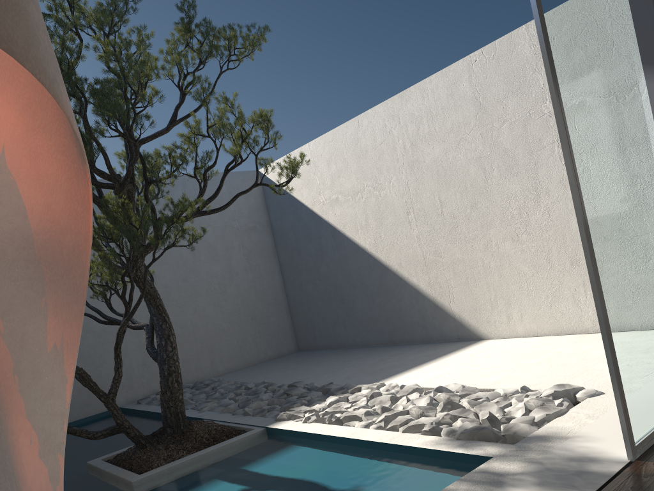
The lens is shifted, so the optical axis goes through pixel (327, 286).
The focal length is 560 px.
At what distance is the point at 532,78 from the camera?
195 inches

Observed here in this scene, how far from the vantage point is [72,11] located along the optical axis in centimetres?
319

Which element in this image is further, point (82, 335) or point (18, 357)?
point (82, 335)

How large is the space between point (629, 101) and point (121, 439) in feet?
15.2

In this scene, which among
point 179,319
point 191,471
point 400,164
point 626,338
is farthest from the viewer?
point 179,319

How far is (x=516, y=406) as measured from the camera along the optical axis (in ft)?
10.4

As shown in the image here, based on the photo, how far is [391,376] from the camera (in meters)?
4.96

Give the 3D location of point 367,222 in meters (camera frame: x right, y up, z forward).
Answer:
(0.49, 0.77, 6.83)

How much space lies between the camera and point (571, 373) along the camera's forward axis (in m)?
3.75

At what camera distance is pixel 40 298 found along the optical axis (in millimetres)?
324

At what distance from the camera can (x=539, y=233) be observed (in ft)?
16.9

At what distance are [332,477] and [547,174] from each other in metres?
3.45

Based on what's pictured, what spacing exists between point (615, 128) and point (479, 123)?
3023 mm

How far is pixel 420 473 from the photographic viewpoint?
2.73 metres

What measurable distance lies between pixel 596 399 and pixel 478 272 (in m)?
2.75

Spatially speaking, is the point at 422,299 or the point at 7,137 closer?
the point at 7,137

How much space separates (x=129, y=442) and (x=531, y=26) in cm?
498

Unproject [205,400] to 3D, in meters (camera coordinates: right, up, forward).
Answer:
(-1.22, -1.14, 5.66)

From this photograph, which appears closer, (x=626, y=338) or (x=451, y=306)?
(x=626, y=338)

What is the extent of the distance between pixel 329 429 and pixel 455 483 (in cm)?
139

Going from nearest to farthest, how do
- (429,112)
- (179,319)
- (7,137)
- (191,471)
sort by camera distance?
(7,137)
(191,471)
(429,112)
(179,319)

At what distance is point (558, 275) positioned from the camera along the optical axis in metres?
5.09

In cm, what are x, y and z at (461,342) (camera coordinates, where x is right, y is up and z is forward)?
(142, -59, 598)
